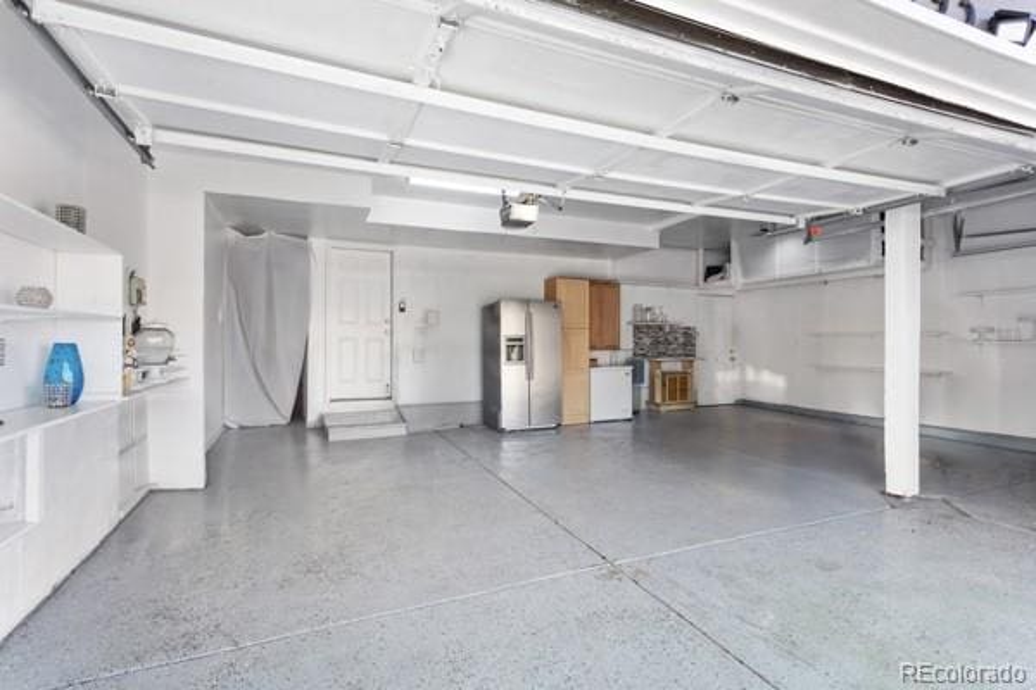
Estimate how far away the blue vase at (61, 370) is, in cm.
262.9
